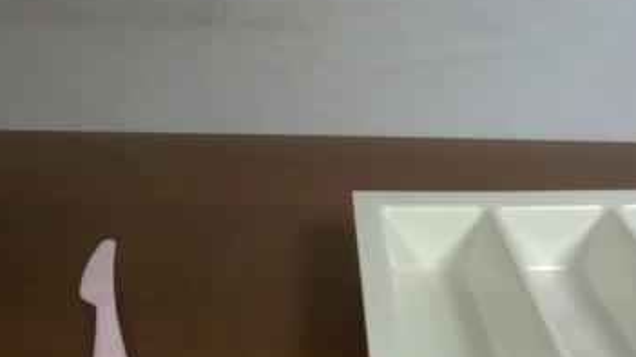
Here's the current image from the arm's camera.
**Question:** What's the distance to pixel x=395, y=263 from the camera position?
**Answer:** 0.410 m

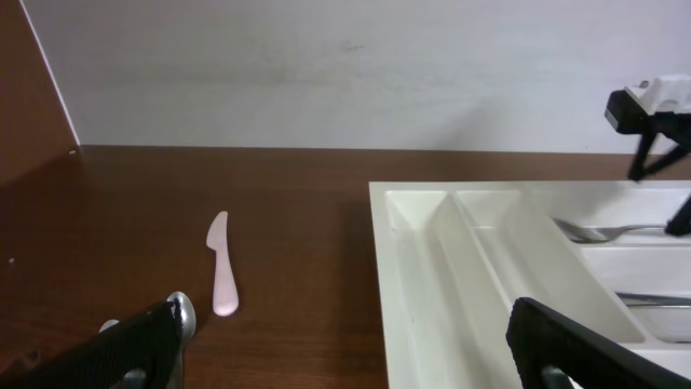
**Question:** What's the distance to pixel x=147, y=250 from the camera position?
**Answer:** 0.386 m

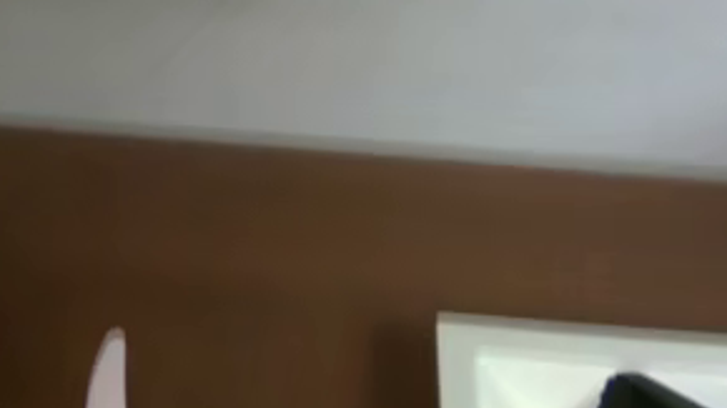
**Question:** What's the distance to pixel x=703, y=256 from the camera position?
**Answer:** 0.556 m

